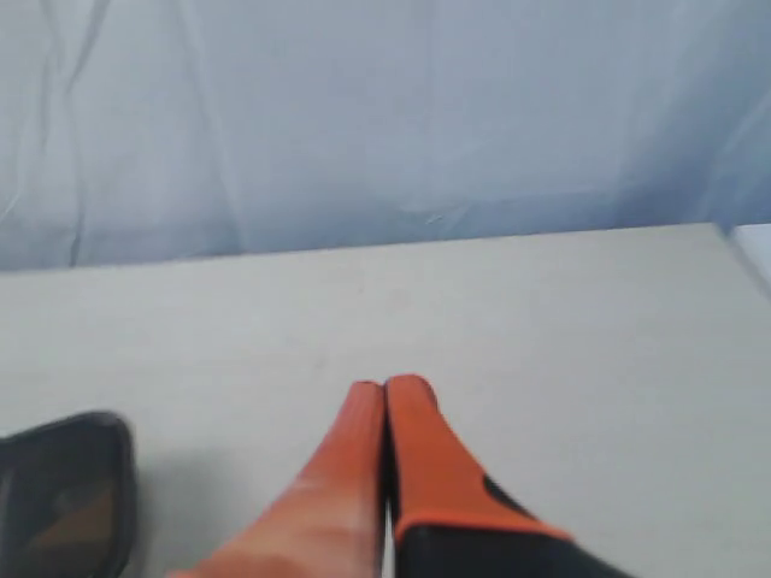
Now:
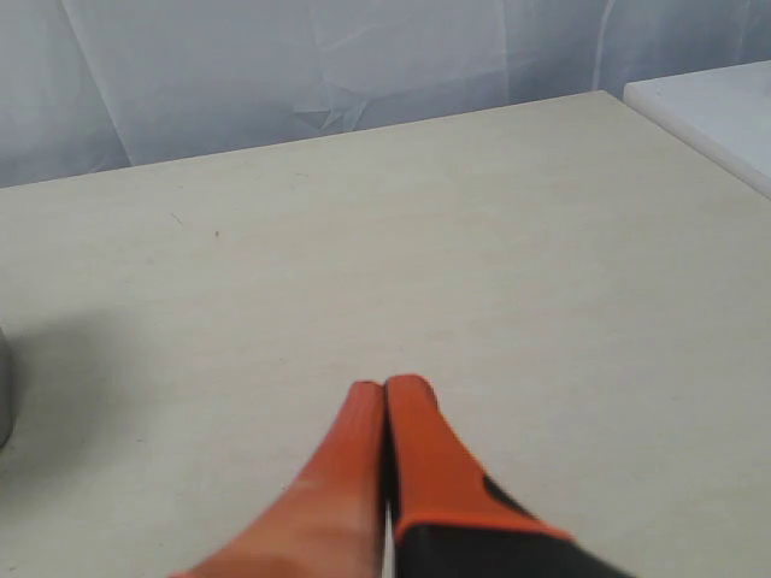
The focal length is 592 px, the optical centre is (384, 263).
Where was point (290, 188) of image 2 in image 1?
[391, 311]
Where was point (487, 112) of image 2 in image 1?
[589, 237]
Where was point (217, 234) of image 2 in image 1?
[322, 362]
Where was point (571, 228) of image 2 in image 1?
[667, 422]
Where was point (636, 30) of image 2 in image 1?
[757, 162]
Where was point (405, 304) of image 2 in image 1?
hidden
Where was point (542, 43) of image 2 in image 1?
[655, 168]
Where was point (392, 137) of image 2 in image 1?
[491, 257]
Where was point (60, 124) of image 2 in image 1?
[184, 206]
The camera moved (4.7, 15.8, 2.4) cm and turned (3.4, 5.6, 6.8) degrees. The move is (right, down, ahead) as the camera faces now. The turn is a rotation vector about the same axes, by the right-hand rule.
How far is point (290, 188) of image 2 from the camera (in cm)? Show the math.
Same point in image 1: (391, 311)
Lens distortion: small
Corrected for the turn = (391, 311) rotated by (-3.4, -5.6, -6.8) degrees = (341, 349)
Disparity in y = 349 - 188 = 161 px
Pixels from centre = 349 - 263 = 86 px
Depth = (focal length * move down - pixels from centre * move ahead) / disparity = (592 * 15.8 - 86 * 2.4) / 161 = (9353.6 - 206.4) / 161 = 9147.2 / 161 = 56.8 cm
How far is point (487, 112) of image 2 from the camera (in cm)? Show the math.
Same point in image 1: (589, 237)
Lens distortion: small
Corrected for the turn = (589, 237) rotated by (-3.4, -5.6, -6.8) degrees = (524, 252)
Disparity in y = 252 - 112 = 140 px
Pixels from centre = 252 - 263 = -11 px
Depth = (focal length * move down - pixels from centre * move ahead) / disparity = (592 * 15.8 - (-11) * 2.4) / 140 = (9353.6 - (-26.4)) / 140 = 9380 / 140 = 67.0 cm
